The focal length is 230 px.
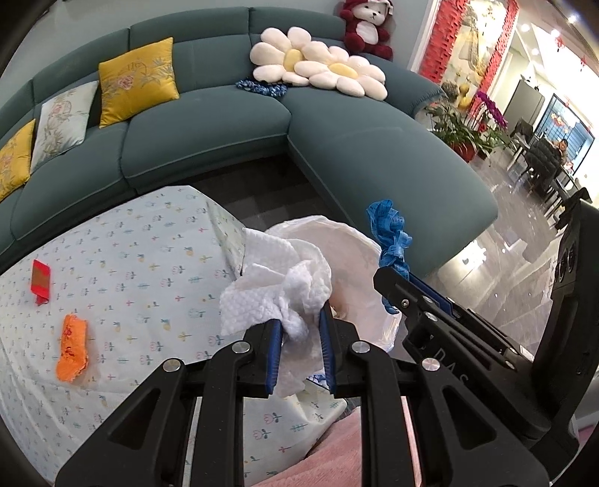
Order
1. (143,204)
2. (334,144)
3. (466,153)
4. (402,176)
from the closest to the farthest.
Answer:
(143,204), (402,176), (334,144), (466,153)

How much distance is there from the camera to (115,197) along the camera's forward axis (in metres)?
0.673

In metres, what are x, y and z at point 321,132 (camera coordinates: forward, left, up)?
(0.758, -0.077, 0.398)

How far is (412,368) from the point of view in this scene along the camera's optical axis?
0.222ft

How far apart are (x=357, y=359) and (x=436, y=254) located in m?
0.603

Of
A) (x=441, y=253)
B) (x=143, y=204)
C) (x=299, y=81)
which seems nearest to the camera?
(x=143, y=204)

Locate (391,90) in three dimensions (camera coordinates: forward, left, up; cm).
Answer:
(107.9, -54.2, 91.4)

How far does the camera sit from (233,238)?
561 mm

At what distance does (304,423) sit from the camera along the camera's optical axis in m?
0.244

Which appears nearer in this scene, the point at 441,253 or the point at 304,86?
the point at 441,253

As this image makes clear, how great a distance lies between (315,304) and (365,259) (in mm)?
334

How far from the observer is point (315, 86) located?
39.78 inches

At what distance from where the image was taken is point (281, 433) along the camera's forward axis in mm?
232

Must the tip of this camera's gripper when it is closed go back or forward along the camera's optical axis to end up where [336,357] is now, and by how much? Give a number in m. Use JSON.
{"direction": "back", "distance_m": 0.059}

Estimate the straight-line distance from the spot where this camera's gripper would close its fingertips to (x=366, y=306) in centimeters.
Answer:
33.0

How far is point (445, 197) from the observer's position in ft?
2.068

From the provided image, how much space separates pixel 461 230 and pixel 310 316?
70.5 centimetres

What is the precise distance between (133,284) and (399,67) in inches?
68.57

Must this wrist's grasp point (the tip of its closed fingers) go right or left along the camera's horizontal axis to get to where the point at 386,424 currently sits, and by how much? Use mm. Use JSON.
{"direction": "right", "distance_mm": 22}

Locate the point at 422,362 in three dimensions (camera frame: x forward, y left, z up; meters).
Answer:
(0.065, -0.043, -0.042)

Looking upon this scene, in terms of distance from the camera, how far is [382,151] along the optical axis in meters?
0.696

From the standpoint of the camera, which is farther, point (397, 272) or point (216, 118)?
point (216, 118)

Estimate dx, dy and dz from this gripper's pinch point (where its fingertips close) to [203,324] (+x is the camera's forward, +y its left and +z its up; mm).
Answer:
(175, 143, -86)

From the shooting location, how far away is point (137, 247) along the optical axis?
1.176ft

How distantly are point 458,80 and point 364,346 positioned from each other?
2.459m

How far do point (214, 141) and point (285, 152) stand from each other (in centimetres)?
34.3

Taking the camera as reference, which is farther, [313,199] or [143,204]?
[313,199]
